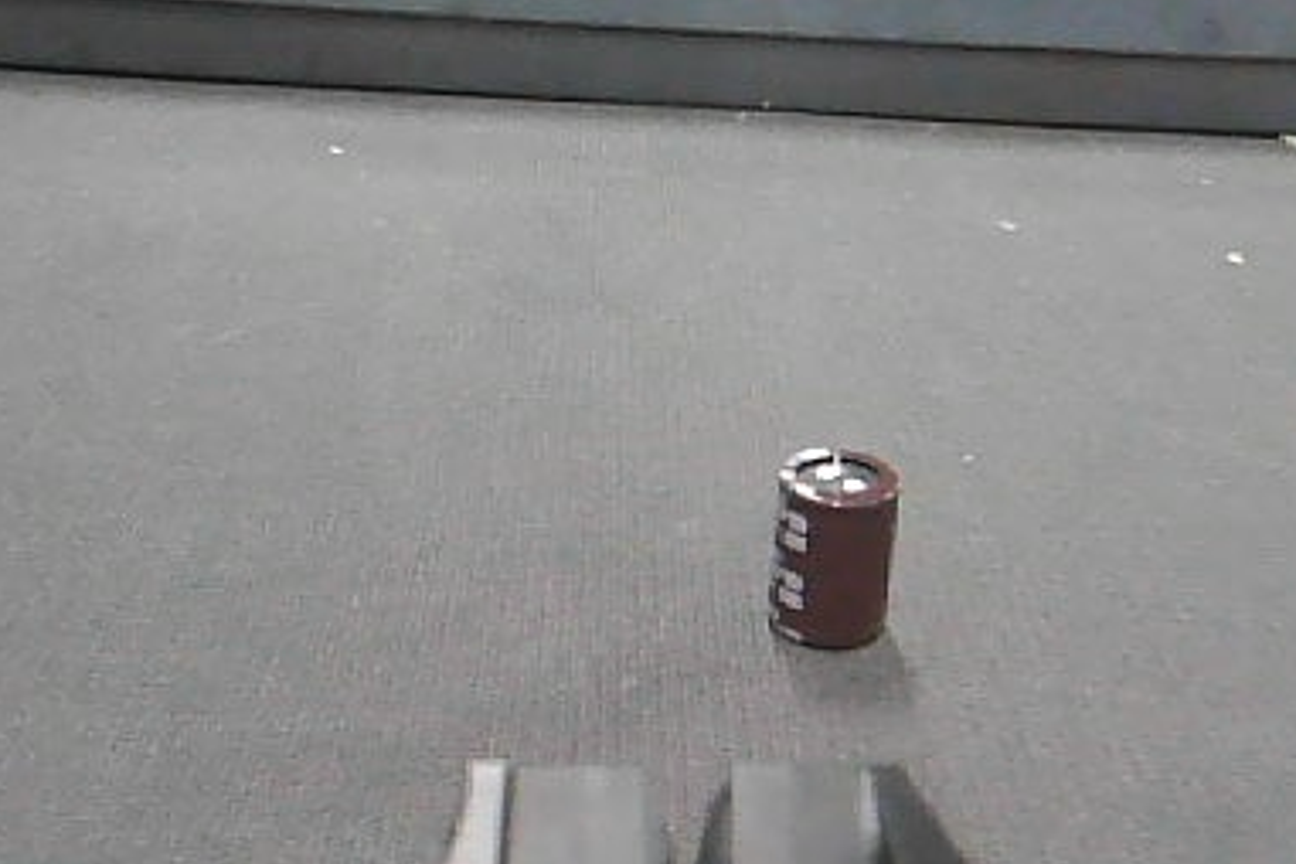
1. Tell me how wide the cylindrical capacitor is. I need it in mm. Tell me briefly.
It's about 29 mm across.
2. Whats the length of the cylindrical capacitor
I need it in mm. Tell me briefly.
It's about 49 mm long.
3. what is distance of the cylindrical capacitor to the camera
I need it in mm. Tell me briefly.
It's about 406 mm away.
